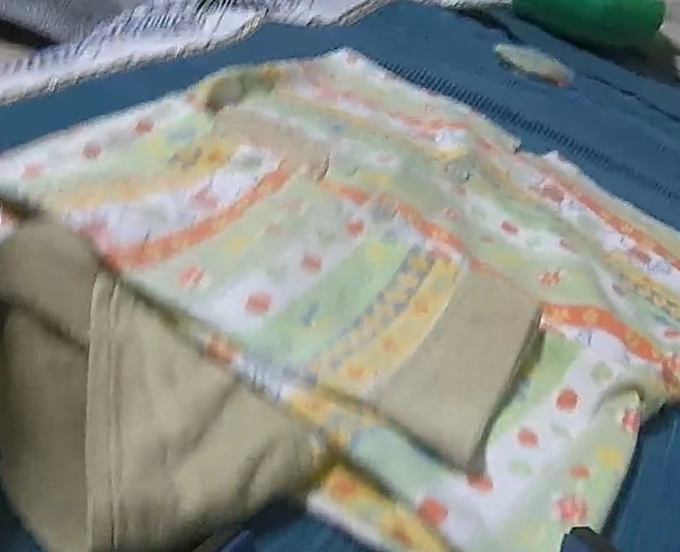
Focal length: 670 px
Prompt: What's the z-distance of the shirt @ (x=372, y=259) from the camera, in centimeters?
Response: 27.5

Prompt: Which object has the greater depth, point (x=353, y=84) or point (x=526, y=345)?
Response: point (x=353, y=84)

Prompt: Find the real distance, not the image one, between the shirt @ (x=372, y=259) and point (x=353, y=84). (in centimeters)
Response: 23.3

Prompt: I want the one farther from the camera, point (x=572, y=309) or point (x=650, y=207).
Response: point (x=650, y=207)

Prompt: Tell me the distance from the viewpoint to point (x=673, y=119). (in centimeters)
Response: 66.4

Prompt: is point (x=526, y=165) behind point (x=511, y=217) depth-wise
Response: Yes.

